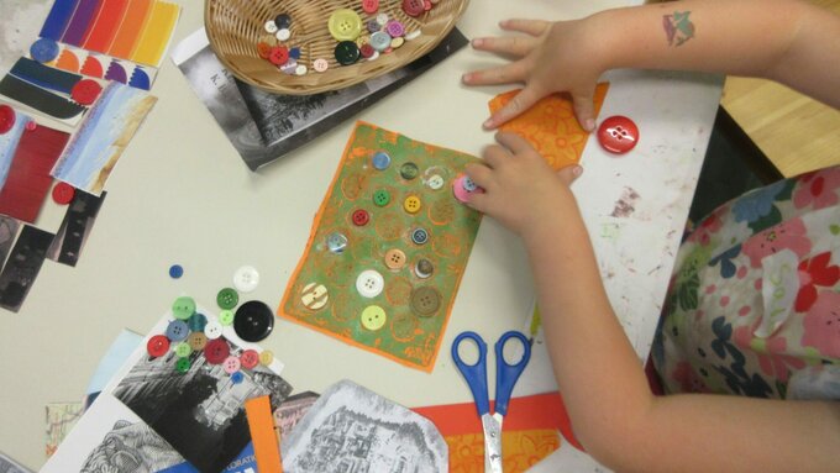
A ruler laid along the scissors handle at (474, 371) would read about 2.5 in.
The estimated distance from the scissors handle at (474, 371) to the floral patterned dress at (759, 295) is 9.1 in.
Along the camera's viewing axis, the floral patterned dress is 22.3 in out.
